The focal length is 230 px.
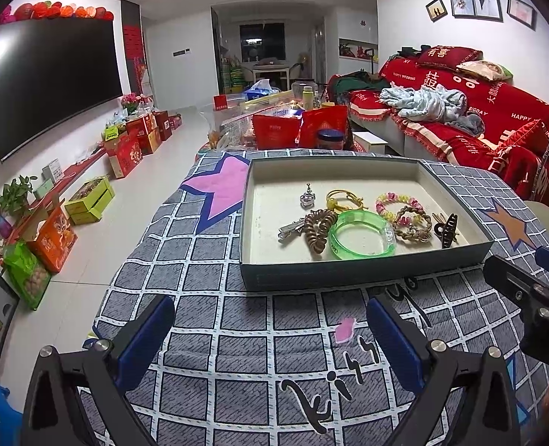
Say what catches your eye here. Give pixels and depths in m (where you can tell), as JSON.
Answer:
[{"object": "red sofa", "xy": [496, 112]}, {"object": "green bangle", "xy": [363, 234]}, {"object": "brown coil hair tie", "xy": [318, 228]}, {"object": "yellow hair tie", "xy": [342, 199]}, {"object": "braided brown bracelet", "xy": [413, 225]}, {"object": "shallow grey tray", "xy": [364, 273], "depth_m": 0.186}]

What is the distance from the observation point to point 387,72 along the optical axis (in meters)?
2.200

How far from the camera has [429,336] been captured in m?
0.146

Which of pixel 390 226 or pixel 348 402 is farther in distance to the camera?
pixel 390 226

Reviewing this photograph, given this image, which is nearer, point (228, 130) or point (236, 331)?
point (236, 331)

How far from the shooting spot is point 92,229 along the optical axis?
118.7cm

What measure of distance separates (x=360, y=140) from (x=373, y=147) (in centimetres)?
13.5

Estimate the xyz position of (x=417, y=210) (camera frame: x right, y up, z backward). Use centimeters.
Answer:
(17.9, 1.7, -24.9)

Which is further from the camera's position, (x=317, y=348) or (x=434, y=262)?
(x=434, y=262)

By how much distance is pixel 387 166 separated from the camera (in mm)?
343

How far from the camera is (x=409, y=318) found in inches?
6.40

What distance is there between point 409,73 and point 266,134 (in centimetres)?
227.3

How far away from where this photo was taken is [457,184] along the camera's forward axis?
0.353 meters

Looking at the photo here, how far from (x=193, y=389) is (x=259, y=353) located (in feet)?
0.191

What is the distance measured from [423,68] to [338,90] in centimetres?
104.9

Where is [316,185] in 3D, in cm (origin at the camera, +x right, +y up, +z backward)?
(6.1, 5.4, -33.2)

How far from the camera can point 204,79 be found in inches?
149.44

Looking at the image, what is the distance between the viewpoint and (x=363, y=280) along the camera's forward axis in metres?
0.194
